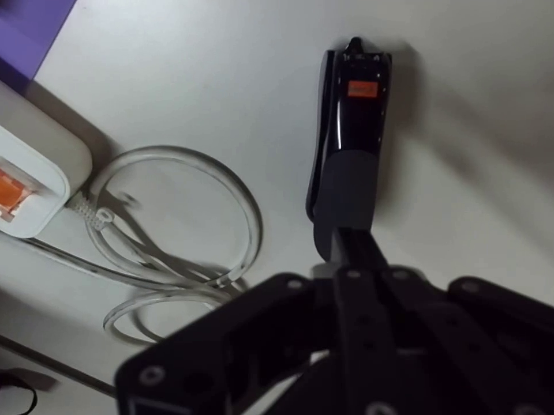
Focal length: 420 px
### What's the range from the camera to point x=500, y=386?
7.6 centimetres

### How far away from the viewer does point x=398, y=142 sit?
28.2 centimetres

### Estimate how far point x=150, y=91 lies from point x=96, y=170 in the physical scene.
7.7 centimetres

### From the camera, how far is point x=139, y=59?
26.0 centimetres

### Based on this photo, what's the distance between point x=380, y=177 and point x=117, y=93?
18.4 centimetres

